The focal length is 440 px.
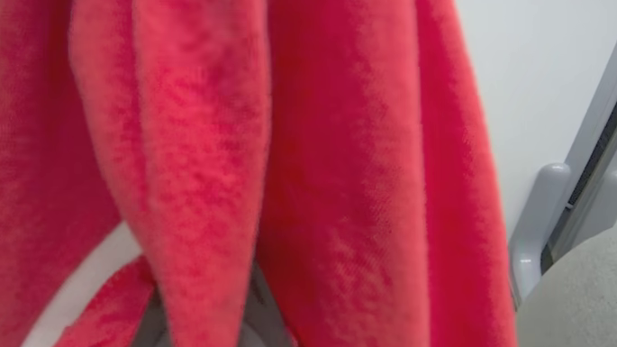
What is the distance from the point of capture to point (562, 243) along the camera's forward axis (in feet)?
2.471

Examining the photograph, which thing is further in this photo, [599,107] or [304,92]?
[599,107]

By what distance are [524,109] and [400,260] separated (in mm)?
647

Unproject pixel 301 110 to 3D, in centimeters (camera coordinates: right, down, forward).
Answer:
(-0.2, -1.1, 8.0)

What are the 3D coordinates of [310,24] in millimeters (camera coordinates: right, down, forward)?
(0, -25, 78)

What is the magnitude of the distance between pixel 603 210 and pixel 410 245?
74.8cm

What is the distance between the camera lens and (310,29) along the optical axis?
0.078 meters

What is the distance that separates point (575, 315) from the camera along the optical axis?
0.393 m

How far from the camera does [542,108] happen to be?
65.7 cm

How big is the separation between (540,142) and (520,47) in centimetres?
14.2

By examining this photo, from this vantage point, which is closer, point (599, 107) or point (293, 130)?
point (293, 130)

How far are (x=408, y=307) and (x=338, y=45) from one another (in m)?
0.047

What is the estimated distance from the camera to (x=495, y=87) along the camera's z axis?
0.651 m

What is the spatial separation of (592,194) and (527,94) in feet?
0.616

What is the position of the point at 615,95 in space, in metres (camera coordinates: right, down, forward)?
(0.382, -0.095, 0.639)

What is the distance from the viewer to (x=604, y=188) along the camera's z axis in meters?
0.696

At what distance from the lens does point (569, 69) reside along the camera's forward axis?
2.060ft

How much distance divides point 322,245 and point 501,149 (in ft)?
2.191

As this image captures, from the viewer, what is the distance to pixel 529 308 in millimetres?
481

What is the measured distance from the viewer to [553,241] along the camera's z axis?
0.762 meters
